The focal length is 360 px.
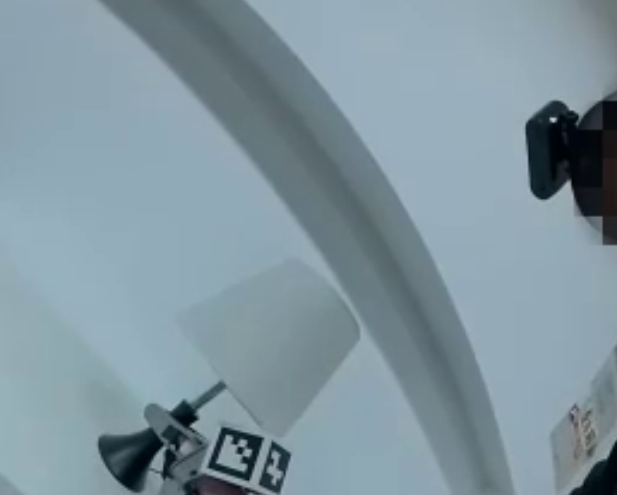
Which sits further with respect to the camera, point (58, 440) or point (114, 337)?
point (114, 337)

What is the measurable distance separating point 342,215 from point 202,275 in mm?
373

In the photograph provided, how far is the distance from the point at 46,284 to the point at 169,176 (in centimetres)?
37.5

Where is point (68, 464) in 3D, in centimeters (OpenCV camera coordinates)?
(-23.8, 22.4, 27.5)

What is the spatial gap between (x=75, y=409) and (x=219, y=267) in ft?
1.641

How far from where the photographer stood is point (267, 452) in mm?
354

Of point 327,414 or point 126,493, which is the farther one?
point 327,414

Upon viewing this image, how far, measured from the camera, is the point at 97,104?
752 millimetres

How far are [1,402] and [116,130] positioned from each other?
682 mm

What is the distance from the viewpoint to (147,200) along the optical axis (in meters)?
0.784

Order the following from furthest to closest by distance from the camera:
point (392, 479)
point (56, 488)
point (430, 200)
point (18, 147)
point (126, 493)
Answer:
point (392, 479) > point (430, 200) > point (18, 147) > point (126, 493) > point (56, 488)

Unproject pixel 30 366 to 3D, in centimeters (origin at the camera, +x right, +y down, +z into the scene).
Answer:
(-34.6, 13.7, 35.2)

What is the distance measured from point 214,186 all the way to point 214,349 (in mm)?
548

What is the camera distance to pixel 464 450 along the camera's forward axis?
116.3 centimetres

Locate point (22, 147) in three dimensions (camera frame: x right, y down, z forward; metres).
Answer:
(-0.593, -0.274, 0.669)

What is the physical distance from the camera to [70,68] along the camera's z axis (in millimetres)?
733

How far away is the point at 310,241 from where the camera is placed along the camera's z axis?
937mm

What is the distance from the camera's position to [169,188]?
80.8 centimetres

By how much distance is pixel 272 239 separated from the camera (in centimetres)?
90.0

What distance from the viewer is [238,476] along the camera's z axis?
0.329 metres

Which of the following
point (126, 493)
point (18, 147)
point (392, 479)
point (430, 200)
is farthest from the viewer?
point (392, 479)

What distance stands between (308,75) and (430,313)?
24.89 inches

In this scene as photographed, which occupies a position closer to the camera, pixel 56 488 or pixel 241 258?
pixel 56 488
